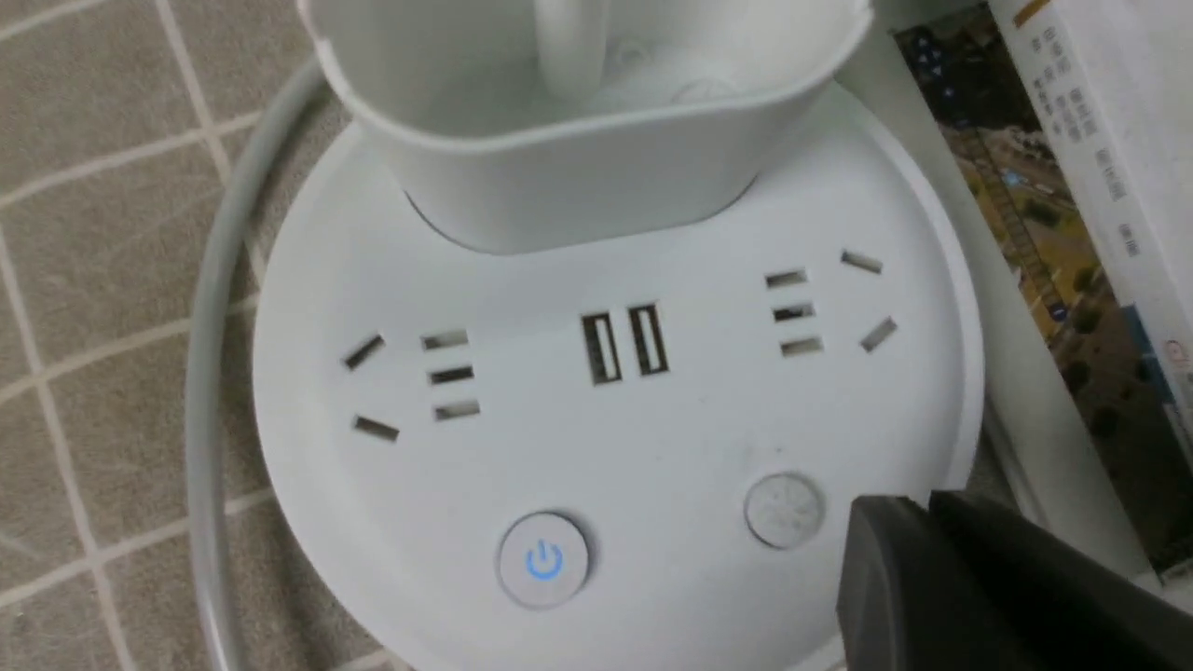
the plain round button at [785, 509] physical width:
1.4 cm
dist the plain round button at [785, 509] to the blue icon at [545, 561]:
4.2 cm
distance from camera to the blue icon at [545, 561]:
14.1 cm
